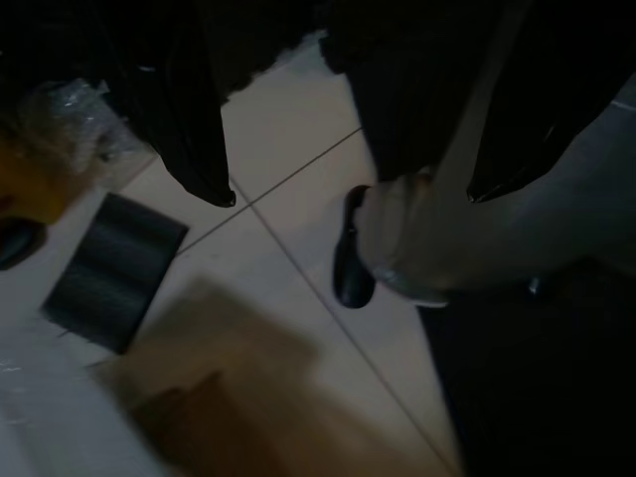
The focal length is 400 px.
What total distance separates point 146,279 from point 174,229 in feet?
0.277

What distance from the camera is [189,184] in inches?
3.79

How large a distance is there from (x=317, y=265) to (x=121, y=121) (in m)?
0.340

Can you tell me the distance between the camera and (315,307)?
1.921 ft

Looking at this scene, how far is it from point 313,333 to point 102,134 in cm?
40.8

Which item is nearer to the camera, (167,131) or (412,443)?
(167,131)

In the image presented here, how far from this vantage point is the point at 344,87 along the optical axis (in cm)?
62.8

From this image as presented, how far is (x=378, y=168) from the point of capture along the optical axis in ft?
2.040

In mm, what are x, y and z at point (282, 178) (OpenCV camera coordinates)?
(-50, -107, 611)

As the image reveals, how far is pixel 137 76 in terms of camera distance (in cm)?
6.6

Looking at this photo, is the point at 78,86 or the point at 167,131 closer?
the point at 167,131

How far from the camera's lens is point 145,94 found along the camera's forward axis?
0.069 meters

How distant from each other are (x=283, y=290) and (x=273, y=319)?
0.045 m

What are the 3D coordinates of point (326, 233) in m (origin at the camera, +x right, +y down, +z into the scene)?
(0.017, -0.021, 0.601)

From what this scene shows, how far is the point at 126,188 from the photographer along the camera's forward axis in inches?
23.25

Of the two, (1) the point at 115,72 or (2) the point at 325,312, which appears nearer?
(1) the point at 115,72

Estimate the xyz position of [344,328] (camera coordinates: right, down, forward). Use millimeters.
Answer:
(44, 121, 585)

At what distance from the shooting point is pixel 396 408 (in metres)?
0.571

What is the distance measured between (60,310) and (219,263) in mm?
235

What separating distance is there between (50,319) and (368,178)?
1.686 feet

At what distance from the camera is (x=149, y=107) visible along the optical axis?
7.2cm
